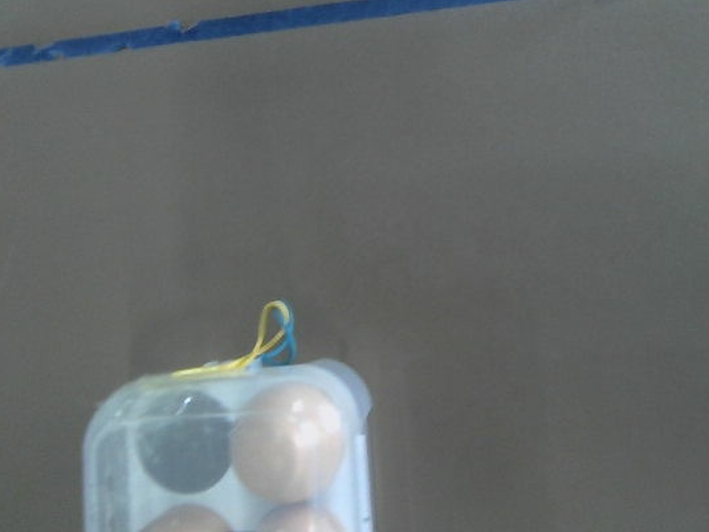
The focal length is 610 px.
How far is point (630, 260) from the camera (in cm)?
26.0
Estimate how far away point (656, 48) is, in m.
0.266
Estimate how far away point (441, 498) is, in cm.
26.2
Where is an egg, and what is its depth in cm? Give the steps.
Pixel: (288, 439)
Endpoints: (231, 442), (345, 442)
Size in the image = 345 - 231 = 114 px
Physical size ≈ 4.2 cm
Depth = focal length × physical size / size in the image = 610 × 4.2 / 114 = 22.5 cm
